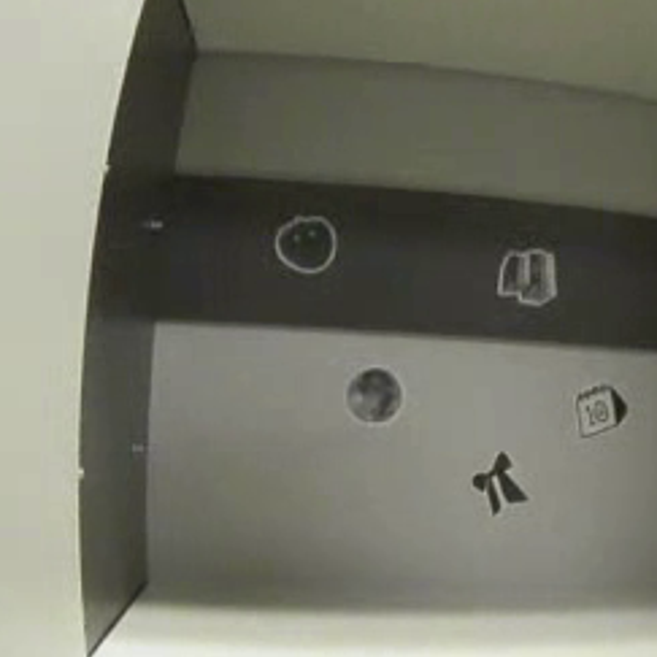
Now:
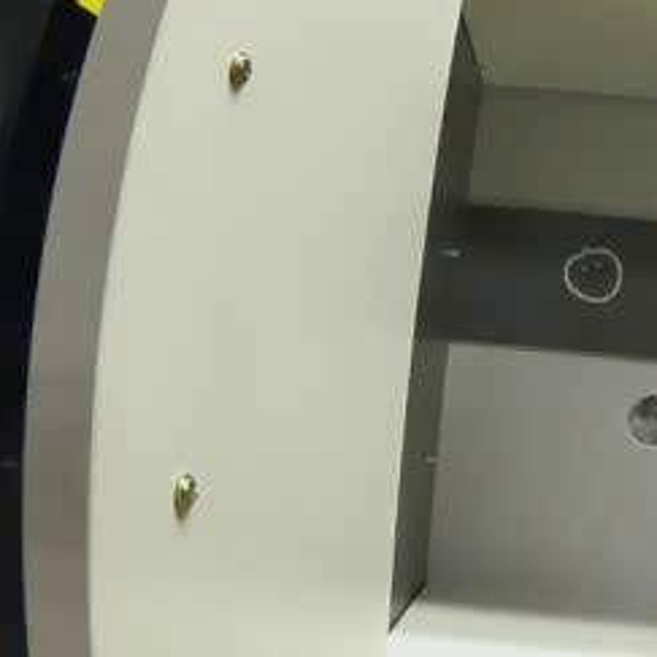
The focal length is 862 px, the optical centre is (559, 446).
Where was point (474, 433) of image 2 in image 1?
[184, 419]
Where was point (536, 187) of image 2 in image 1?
[249, 155]
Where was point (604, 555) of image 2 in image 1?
[330, 542]
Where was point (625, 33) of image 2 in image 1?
out of view
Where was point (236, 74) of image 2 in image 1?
out of view
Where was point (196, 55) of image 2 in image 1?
out of view
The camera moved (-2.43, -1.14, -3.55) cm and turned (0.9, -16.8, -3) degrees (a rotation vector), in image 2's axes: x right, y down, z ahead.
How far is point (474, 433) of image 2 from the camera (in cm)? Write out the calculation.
In image 1: (184, 419)
Lens distortion: too large to triangulate
Estimated depth: about 69.6 cm
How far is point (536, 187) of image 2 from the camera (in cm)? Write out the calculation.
In image 1: (249, 155)
Lens distortion: too large to triangulate
Estimated depth: about 68.3 cm
